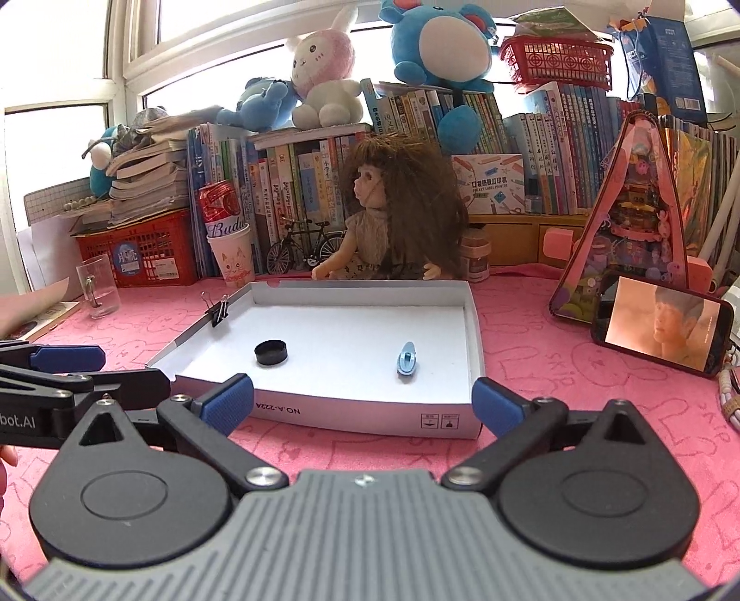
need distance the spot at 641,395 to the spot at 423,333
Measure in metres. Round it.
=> 0.24 m
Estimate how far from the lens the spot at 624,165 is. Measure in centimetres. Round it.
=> 26 cm
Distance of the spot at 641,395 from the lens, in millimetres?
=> 223 mm
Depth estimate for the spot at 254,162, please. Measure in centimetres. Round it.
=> 57 cm
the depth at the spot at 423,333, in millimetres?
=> 368 mm
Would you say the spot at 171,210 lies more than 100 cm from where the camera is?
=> no
